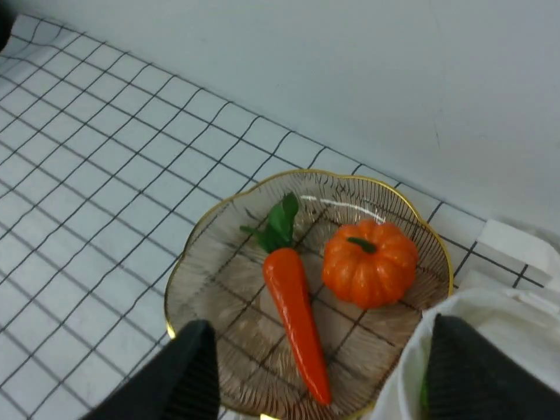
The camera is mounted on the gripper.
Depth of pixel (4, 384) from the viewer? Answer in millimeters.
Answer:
507 millimeters
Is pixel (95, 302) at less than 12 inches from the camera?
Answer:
nope
